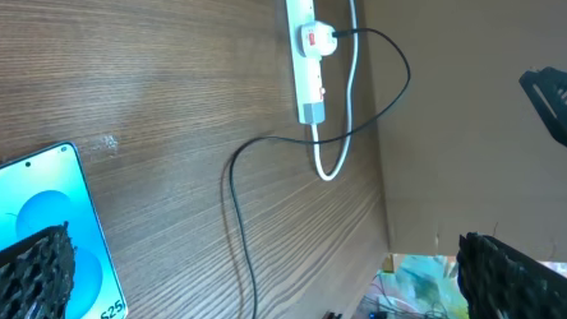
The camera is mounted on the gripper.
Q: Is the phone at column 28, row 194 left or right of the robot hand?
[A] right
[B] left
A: B
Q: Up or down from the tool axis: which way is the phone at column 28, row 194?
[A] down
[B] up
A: A
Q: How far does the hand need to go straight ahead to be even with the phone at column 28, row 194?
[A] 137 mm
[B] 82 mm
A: A
